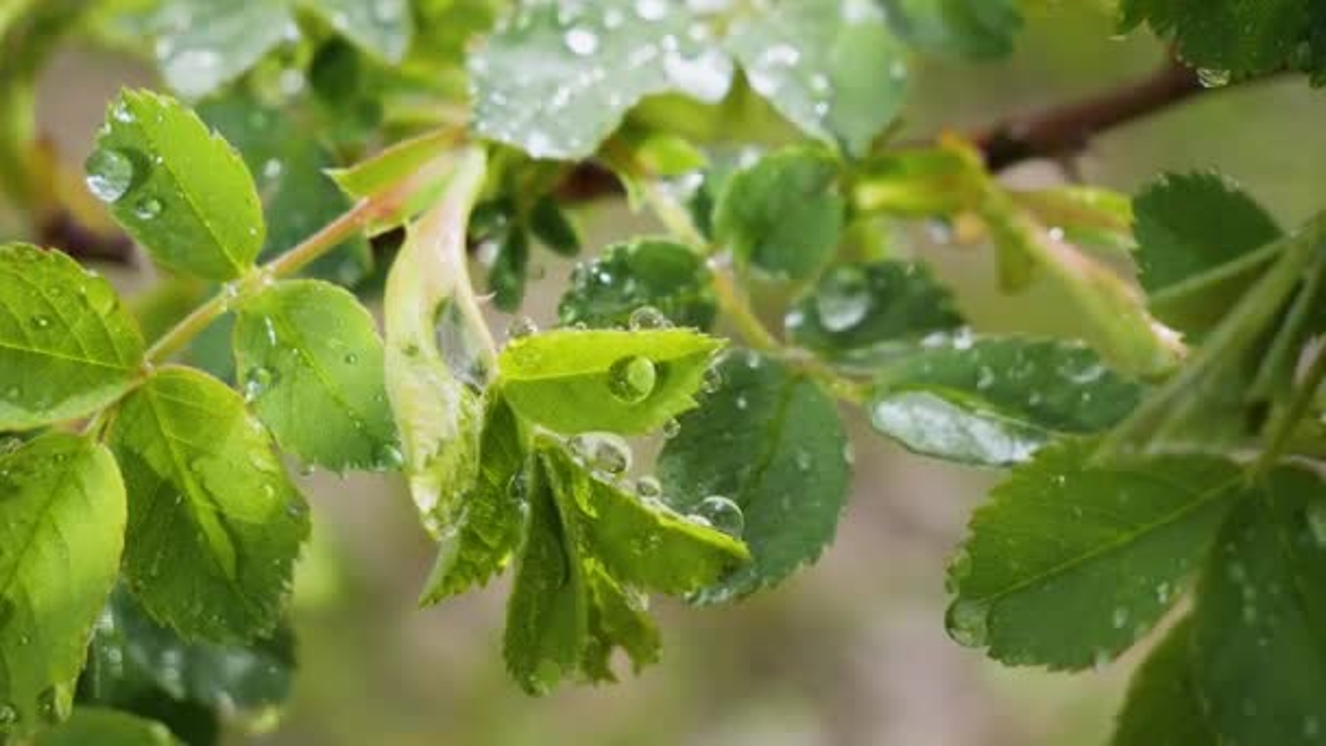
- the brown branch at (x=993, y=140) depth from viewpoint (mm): 178
